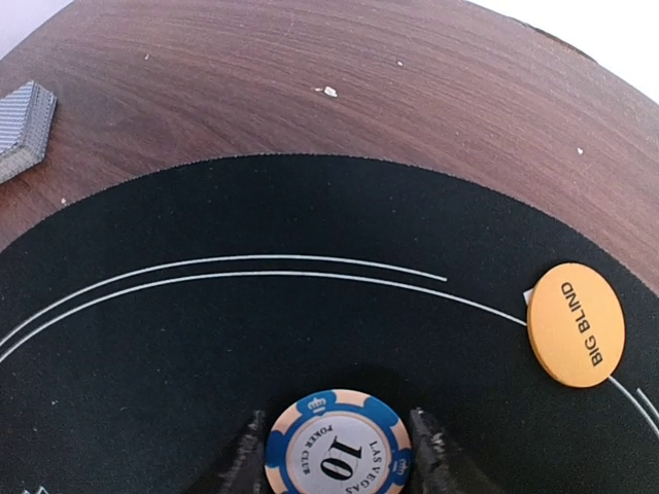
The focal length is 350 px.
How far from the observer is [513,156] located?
148 mm

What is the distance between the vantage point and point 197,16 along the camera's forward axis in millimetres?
202

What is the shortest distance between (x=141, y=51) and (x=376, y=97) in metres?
0.160

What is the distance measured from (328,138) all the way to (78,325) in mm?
129

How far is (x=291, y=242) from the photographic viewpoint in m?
0.123

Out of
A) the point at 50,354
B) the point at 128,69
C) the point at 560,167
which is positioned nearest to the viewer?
the point at 50,354

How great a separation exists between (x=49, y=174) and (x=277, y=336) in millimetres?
150

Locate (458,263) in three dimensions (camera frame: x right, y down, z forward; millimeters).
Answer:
(45, 7, 121)

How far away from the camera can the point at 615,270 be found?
120 millimetres

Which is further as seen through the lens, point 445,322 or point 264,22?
point 264,22

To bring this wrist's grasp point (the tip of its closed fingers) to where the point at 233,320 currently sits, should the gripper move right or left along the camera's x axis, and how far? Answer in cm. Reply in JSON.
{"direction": "left", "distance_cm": 3.5}

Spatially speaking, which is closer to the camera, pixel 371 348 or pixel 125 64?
pixel 371 348

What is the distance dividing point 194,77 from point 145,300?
126mm

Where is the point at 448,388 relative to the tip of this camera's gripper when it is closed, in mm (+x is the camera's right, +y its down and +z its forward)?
(35, -8, 9)

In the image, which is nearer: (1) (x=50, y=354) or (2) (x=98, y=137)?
(1) (x=50, y=354)

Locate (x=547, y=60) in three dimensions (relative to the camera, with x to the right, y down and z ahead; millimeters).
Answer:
(151, -131, 192)

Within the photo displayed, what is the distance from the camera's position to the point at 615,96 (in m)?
0.184

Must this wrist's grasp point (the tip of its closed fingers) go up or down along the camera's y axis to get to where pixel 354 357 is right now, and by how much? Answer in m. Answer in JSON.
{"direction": "up", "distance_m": 0.019}

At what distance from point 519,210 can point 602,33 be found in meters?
0.233

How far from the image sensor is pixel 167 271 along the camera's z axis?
0.383ft

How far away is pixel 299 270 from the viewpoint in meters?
0.118

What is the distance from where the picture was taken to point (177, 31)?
0.193 metres

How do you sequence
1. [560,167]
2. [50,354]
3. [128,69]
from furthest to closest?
[128,69]
[560,167]
[50,354]

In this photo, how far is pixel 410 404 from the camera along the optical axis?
9.9 cm

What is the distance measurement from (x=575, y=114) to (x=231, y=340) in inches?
8.60

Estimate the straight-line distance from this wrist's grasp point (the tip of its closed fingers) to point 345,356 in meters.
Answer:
0.024

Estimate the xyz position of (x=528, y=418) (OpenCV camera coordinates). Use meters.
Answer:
(0.066, 0.059, 0.096)
